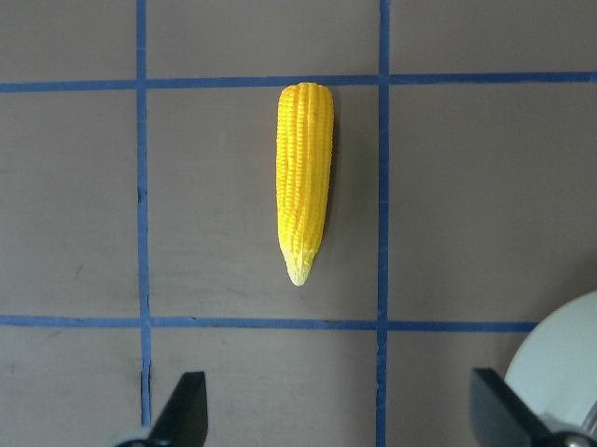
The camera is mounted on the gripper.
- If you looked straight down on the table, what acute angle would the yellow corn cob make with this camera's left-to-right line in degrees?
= 90
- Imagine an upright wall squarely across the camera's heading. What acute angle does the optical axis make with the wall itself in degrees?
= 5
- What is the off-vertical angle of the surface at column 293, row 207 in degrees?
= 80
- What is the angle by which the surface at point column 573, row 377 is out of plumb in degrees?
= 6
